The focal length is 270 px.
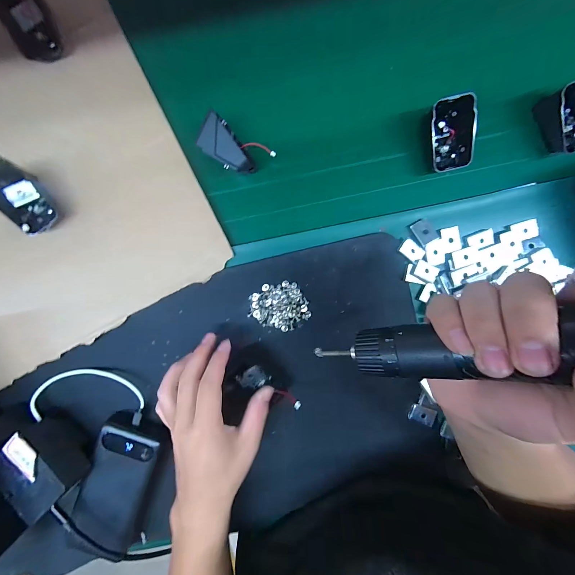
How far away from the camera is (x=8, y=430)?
0.276 metres

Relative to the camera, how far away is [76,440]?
0.294 meters

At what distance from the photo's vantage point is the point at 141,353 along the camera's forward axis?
0.315 metres

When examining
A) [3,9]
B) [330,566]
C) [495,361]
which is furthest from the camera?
[3,9]

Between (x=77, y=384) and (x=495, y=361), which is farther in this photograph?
(x=77, y=384)

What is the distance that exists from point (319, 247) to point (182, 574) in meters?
0.337

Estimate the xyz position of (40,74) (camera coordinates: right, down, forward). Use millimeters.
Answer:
(-269, -232, 279)

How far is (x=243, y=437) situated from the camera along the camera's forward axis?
10.04 inches

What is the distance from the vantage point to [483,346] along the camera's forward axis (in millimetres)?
135

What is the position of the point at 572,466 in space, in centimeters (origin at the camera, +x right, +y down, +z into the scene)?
(23.0, 14.4, 22.5)

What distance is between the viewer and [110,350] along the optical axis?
31.0 cm

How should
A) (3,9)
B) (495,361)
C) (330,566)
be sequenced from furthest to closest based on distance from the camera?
(3,9), (330,566), (495,361)

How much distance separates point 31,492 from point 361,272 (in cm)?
41.8

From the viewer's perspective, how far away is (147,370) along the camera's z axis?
0.316 meters

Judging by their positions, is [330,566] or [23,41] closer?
[330,566]

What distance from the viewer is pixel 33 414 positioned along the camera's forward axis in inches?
11.71

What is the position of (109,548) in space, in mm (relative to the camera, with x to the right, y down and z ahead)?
(-200, 290, 302)

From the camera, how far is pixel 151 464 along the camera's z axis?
0.987ft

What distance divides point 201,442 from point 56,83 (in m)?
0.403

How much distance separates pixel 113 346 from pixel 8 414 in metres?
0.141

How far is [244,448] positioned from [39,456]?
8.26 inches

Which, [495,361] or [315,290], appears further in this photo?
[315,290]

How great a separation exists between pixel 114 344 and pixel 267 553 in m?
0.306
